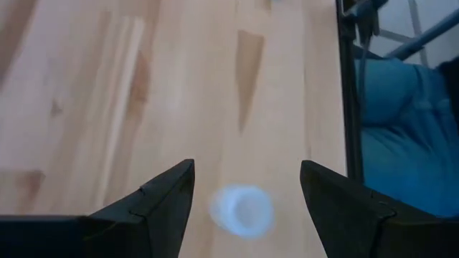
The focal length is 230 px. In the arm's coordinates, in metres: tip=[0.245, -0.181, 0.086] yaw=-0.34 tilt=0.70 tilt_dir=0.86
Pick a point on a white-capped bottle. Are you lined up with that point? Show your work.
White-capped bottle: at (242, 211)
Where the gripper would land if it went straight down: (208, 185)
Error right in the picture ≈ 0.031 m
Error up in the picture ≈ -0.022 m
Picture right, in the arm's axes = (cos(yaw), sin(yaw)) = (cos(-0.34), sin(-0.34)) = (0.943, -0.333)
Picture up, in the arm's axes = (-sin(yaw), cos(yaw)) = (0.333, 0.943)
Move = error right × picture right + error up × picture up = 0.031 × (0.943, -0.333) + (-0.022) × (0.333, 0.943) = (0.022, -0.031) m
Goal = tip + move = (0.245, -0.181) + (0.022, -0.031) = (0.267, -0.212) m
Length of the move = √(0.022² + (-0.031)²) = 0.038 m
Lined up (within 0.02 m)? 0.038 ≥ 0.02, so no
